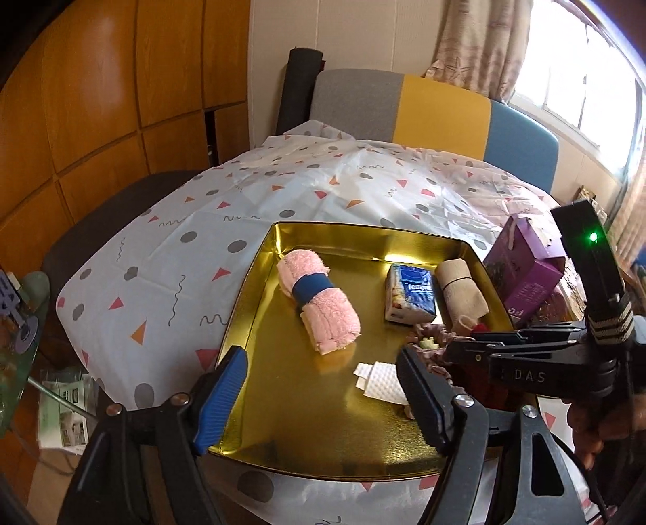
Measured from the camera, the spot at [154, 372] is 205 millimeters away.
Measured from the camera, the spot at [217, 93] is 899 millimeters away.
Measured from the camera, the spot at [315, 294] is 241 millimeters away.
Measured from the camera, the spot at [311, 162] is 579 millimeters away.
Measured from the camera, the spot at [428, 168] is 723 millimeters away.
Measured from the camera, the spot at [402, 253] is 333 millimeters away.
